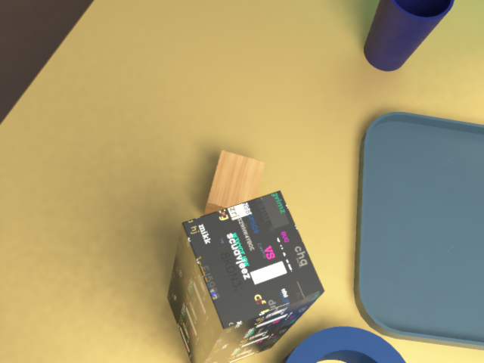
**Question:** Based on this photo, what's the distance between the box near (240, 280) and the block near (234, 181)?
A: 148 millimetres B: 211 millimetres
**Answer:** B

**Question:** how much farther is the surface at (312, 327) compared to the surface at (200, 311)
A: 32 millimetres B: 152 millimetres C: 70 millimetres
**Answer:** B

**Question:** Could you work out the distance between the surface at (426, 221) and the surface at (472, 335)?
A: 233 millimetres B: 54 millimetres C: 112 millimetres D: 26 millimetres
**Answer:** C

